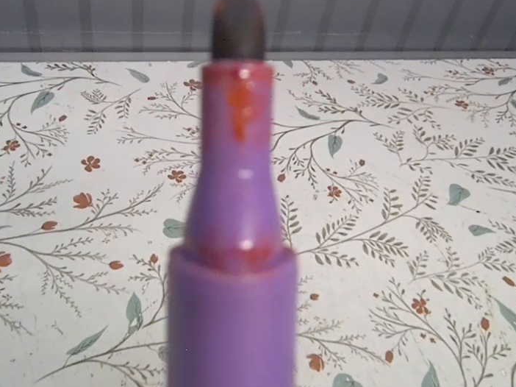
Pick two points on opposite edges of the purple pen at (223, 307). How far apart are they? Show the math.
True span ≈ 1.4 cm
Opposite edges: (168, 307), (296, 309)
Apparent span = sqrt((296 - 168)^2 + (309 - 307)^2) = 128 px
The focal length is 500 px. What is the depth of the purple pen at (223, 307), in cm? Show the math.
Depth = focal length * true span / apparent span = 500 * 1.4 / 128 = 5.5 cm
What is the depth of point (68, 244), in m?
0.367
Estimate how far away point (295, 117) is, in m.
0.500
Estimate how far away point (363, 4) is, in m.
0.597
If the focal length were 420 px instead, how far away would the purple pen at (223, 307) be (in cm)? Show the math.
Depth = focal length * true span / apparent span = 420 * 1.4 / 128 = 4.6 cm
